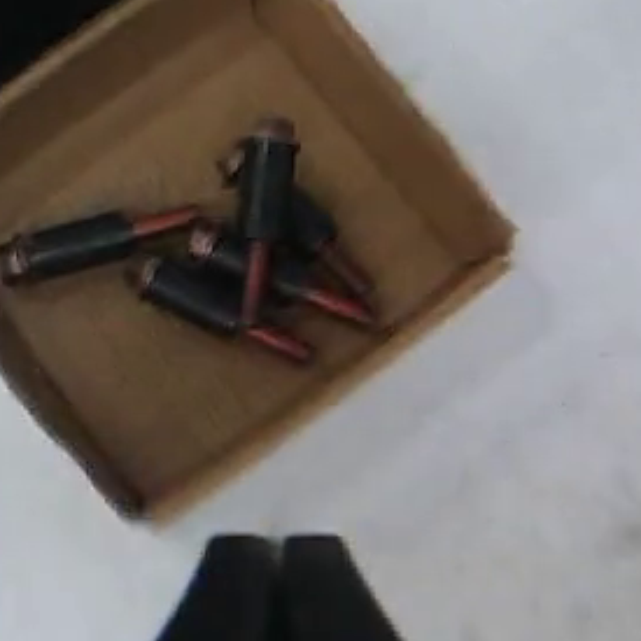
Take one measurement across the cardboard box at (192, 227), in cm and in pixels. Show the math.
Real span ≈ 16.3 cm
Edge pixels: (0, 370), (393, 78)
Span in pixels = √((393 − 0)² + (370 − 78)²) = 490 px
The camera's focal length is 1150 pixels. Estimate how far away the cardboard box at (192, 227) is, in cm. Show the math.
Distance = focal length × real span ÷ span in pixels = 1150 × 16.3 ÷ 490 = 38.3 cm
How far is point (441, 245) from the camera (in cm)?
41.6
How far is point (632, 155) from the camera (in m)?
0.428
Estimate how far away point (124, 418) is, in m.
0.401
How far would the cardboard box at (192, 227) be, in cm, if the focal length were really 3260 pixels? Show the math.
Distance = focal length × real span ÷ span in pixels = 3260 × 16.3 ÷ 490 = 108.4 cm
